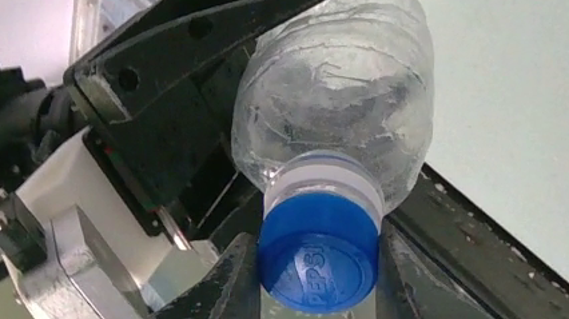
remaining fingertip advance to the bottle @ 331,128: 39 millimetres
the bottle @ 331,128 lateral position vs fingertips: right: 3 millimetres
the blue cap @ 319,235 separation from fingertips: 20 millimetres
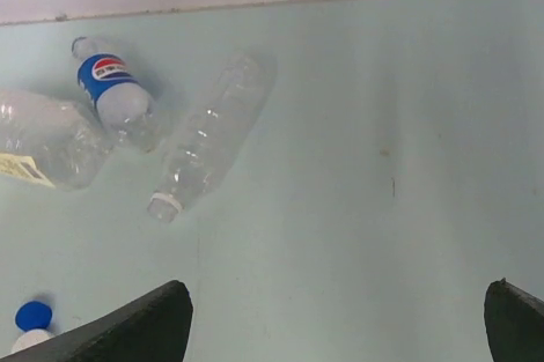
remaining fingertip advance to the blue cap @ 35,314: 160 millimetres
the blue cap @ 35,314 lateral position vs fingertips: left: 291 millimetres
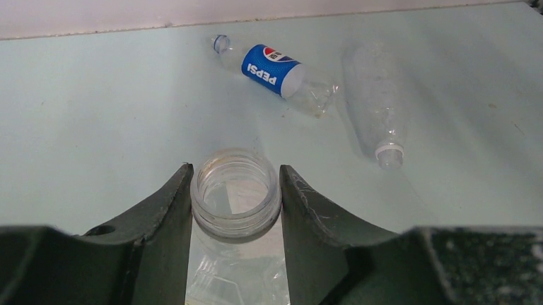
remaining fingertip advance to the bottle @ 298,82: 247 millimetres
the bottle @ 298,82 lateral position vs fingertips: right: 78 millimetres
